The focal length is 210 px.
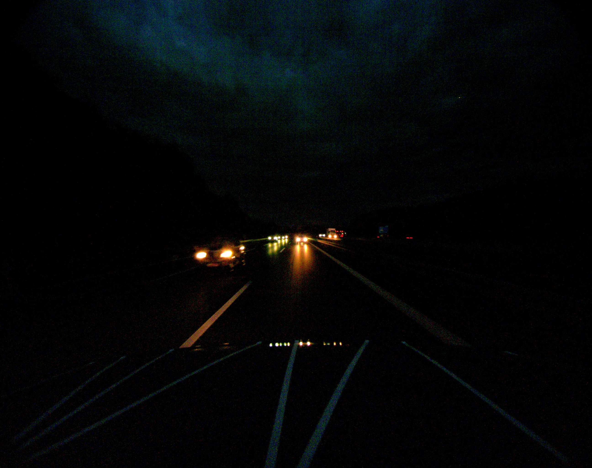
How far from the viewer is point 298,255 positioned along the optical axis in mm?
15900

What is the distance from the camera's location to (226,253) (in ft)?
28.9

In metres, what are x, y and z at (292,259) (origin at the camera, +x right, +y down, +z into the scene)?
(-0.32, 1.52, 13.68)

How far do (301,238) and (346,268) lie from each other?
29.9 m

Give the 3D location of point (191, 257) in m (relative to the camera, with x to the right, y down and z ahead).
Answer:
(-8.65, 1.74, 17.07)

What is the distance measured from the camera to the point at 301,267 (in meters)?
10.5

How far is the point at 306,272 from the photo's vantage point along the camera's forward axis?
915 cm

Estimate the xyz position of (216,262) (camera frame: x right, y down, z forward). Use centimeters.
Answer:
(-331, 107, 852)

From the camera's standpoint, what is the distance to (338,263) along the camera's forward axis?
11.4 meters

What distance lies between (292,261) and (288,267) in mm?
2230

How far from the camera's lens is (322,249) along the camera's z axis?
71.0ft

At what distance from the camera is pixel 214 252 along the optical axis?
29.1 feet

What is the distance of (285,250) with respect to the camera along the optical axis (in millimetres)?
21228

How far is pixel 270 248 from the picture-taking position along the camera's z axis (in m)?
25.2
